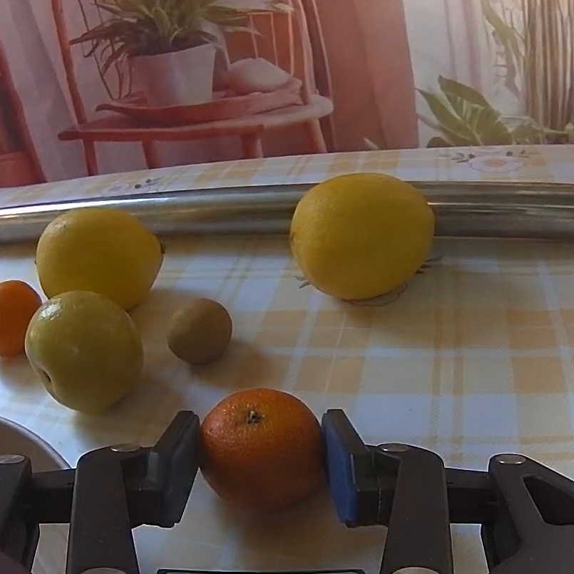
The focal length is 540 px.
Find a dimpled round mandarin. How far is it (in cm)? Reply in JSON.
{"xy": [262, 446], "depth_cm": 12.8}
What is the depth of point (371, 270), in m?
0.211
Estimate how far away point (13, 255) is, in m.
0.358
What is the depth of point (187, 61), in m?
0.687
